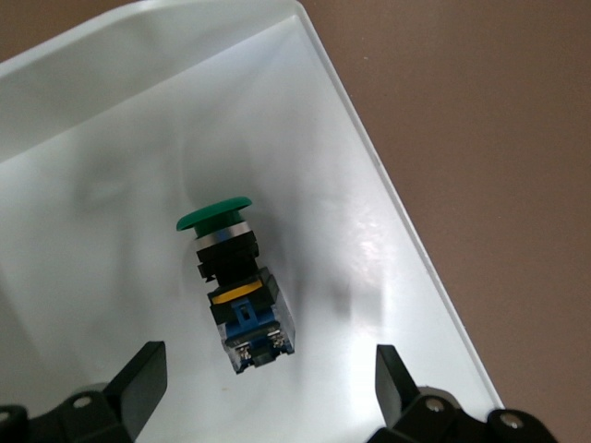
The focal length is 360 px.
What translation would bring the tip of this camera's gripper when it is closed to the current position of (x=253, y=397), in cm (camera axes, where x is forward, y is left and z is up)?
(3.3, 1.4, -3.7)

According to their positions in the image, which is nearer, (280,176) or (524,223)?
(280,176)

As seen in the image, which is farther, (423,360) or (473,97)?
(473,97)

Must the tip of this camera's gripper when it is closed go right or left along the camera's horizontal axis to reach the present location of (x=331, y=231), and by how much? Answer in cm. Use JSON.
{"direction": "right", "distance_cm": 2.9}

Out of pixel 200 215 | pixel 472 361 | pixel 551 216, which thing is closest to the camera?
pixel 200 215

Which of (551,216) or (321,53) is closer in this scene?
(321,53)

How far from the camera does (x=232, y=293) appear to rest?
16.0 cm

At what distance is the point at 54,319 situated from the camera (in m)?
0.197

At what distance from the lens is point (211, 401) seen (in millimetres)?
197

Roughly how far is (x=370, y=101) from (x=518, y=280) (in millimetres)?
178

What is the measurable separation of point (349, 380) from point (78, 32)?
0.682 feet

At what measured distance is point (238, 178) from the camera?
0.645 ft

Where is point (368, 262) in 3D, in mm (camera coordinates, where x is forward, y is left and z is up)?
(195, -39, -22)

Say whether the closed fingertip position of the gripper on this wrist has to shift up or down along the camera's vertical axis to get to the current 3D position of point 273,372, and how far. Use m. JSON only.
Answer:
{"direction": "down", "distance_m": 0.023}

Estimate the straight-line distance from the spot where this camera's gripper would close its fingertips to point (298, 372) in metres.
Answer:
0.042

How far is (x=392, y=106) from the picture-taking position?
0.274 meters

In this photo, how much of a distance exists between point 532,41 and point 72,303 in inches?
14.34

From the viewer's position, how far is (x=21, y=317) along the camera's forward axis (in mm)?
197

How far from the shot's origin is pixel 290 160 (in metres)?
0.196

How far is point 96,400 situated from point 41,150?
15.3 cm

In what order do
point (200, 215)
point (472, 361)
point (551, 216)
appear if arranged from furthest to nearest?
point (551, 216) > point (472, 361) > point (200, 215)

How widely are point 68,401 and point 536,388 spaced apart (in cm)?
30.8

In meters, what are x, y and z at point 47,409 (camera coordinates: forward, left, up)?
(0.196, 0.138, -0.103)

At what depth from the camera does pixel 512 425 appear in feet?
0.307

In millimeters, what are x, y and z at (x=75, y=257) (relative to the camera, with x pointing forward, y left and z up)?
(197, 124, -19)

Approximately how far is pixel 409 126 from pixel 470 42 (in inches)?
3.16

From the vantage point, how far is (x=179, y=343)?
19.7 cm
